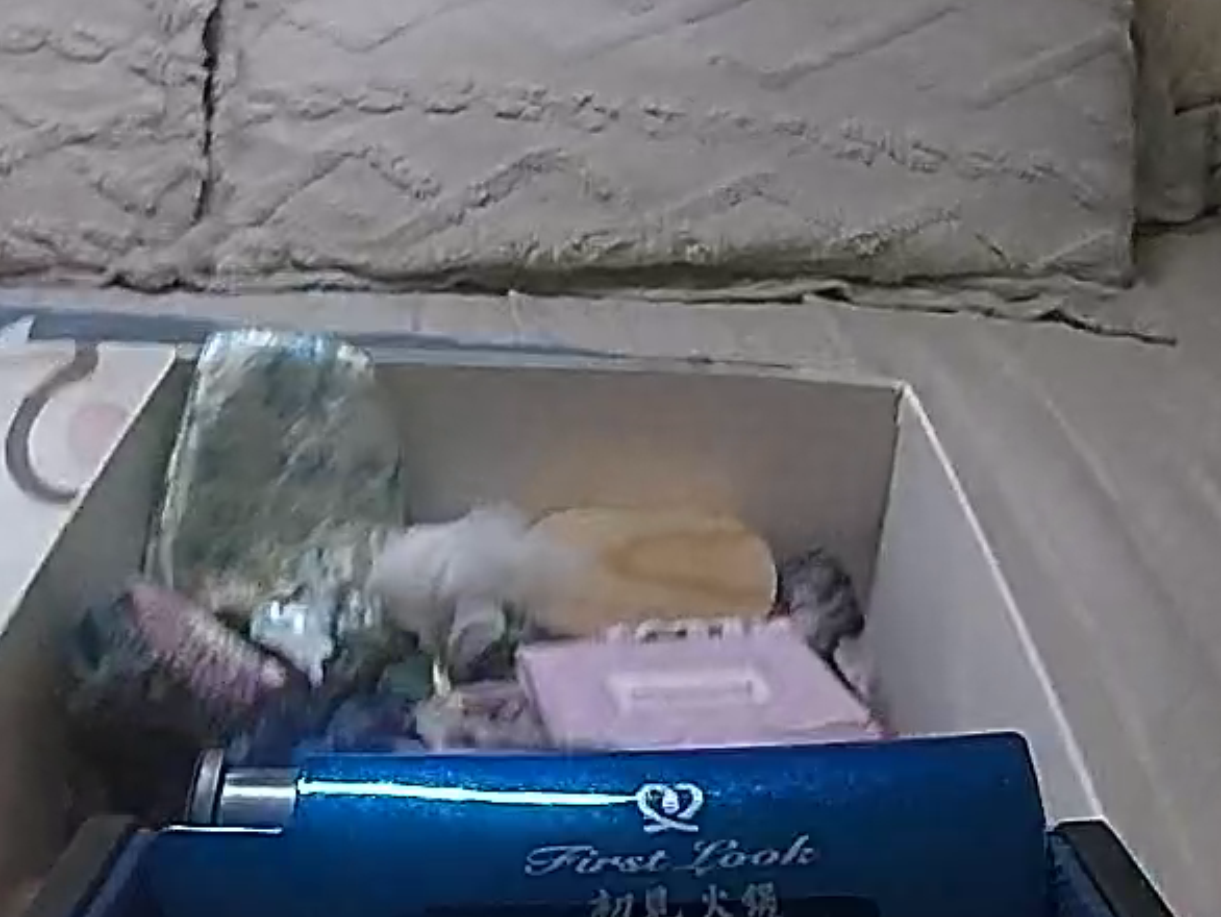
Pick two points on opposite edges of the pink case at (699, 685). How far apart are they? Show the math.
Actual span ≈ 9.7 cm
Opposite edges: (529, 694), (841, 679)
Apparent span = sqrt((841 - 529)^2 + (694 - 679)^2) = 312 px
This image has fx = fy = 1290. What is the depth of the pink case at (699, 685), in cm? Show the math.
Distance = focal length * actual span / apparent span = 1290 * 9.7 / 312 = 40.1 cm
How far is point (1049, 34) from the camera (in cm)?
85.7
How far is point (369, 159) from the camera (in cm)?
82.0
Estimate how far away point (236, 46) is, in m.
0.852
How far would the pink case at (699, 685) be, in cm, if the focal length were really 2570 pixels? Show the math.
Distance = focal length * actual span / apparent span = 2570 * 9.7 / 312 = 79.9 cm
